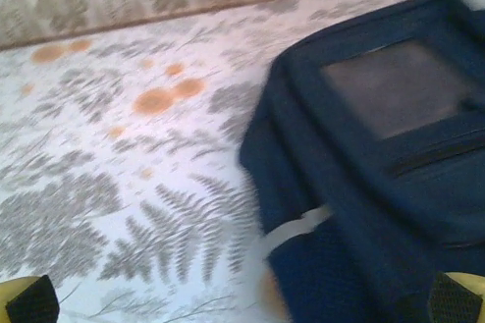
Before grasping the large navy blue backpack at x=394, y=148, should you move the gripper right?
Yes.

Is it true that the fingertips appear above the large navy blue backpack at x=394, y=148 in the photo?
No.

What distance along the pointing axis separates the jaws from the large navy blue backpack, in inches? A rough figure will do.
4 inches.

